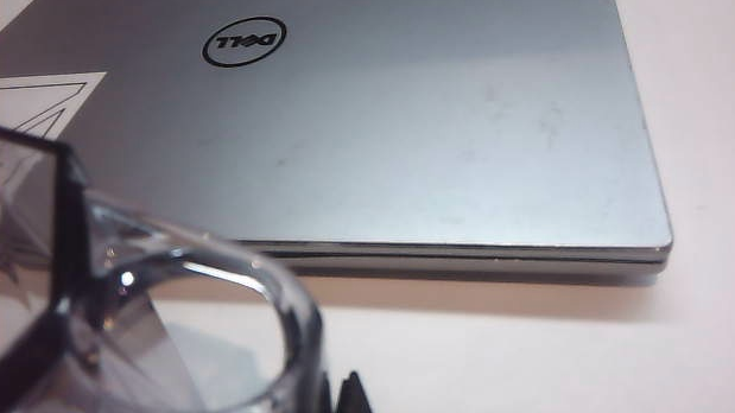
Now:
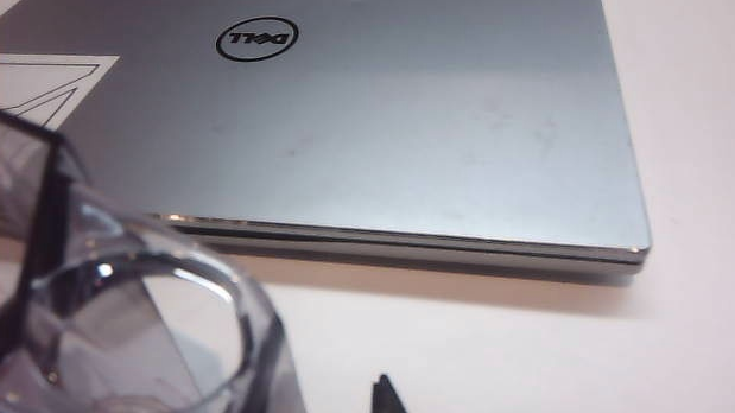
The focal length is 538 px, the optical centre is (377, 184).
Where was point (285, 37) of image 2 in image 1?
[273, 37]
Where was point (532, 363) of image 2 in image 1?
[547, 378]
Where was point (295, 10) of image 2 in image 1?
[282, 7]
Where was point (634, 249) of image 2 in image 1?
[654, 247]
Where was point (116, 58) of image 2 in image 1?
[104, 74]
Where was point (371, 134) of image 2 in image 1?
[364, 137]
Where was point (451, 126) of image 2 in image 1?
[449, 121]
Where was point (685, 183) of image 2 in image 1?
[709, 165]
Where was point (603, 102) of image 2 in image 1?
[613, 83]
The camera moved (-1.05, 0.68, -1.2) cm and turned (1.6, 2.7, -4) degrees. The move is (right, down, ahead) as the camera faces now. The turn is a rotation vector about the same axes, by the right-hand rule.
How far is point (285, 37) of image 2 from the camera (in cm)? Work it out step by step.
In image 1: (273, 37)
Lens distortion: small
With the camera's turn undone = (273, 37) rotated by (-1.6, -2.7, 4) degrees = (257, 44)
Shift in x = 257 - 285 = -28 px
Pixels from centre = 257 - 377 = -120 px
Depth = (focal length * move right - pixels from centre * move ahead) / shift = (538 * (-1.05) - (-120) * (-1.2)) / (-28) = (-564.9 - 144) / (-28) = -708.9 / (-28) = 25.3 cm
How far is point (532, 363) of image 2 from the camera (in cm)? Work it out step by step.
In image 1: (547, 378)
Lens distortion: small
With the camera's turn undone = (547, 378) rotated by (-1.6, -2.7, 4) degrees = (507, 403)
Shift in y = 403 - 363 = 40 px
Pixels from centre = 403 - 184 = 219 px
Depth = (focal length * move down - pixels from centre * move ahead) / shift = (538 * 0.68 - 219 * (-1.2)) / 40 = (365.84 - (-262.8)) / 40 = 628.64 / 40 = 15.7 cm
